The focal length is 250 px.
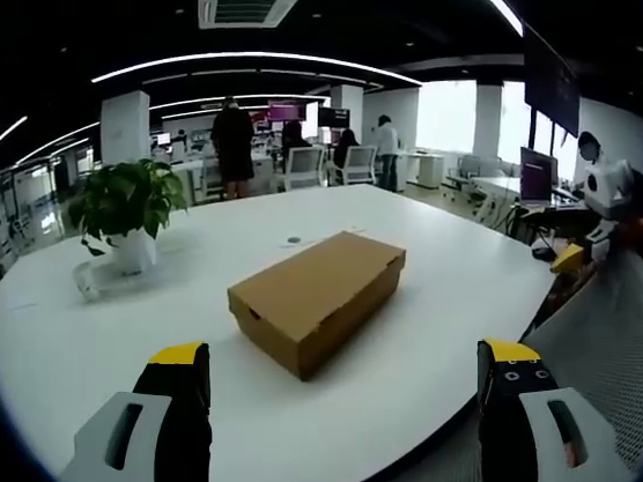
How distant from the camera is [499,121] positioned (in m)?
3.550

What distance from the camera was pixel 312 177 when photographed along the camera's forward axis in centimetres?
293.9

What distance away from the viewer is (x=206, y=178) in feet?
9.659

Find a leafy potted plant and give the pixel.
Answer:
(127,210)

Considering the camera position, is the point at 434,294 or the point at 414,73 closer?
the point at 434,294

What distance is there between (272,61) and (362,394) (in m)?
5.917

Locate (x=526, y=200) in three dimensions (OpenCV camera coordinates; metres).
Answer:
(0.839, -0.167, 0.735)

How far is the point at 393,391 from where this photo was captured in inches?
10.97

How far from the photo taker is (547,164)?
731mm

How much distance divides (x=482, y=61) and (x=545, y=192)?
403.4 centimetres

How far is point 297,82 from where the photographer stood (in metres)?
6.168

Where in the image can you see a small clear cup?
[88,280]

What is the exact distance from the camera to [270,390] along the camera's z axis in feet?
0.946

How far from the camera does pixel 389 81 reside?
552.0 centimetres

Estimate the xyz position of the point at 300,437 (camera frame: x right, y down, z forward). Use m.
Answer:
(-0.032, 0.235, 0.223)

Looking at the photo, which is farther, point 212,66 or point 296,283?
point 212,66

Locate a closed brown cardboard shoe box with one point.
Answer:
(316, 298)

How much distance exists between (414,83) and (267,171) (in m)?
4.726

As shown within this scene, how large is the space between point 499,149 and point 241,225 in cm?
513.7

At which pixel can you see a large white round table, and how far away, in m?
(429, 342), 0.353 m

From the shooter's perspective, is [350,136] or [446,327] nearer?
[446,327]
